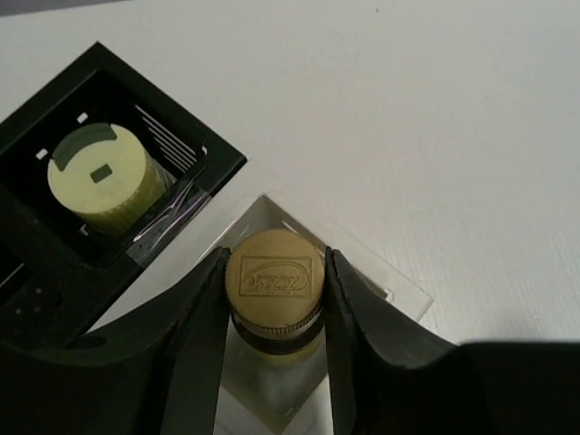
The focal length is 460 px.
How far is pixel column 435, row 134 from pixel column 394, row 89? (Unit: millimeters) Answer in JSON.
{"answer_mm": 52}
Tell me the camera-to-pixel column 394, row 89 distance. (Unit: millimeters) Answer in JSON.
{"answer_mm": 382}
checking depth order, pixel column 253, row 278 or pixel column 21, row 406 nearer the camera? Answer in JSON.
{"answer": "pixel column 21, row 406"}
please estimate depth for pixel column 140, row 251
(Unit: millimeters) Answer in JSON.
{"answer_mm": 207}
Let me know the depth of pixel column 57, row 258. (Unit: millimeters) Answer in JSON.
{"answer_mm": 206}
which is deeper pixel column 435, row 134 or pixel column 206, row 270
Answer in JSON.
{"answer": "pixel column 435, row 134"}
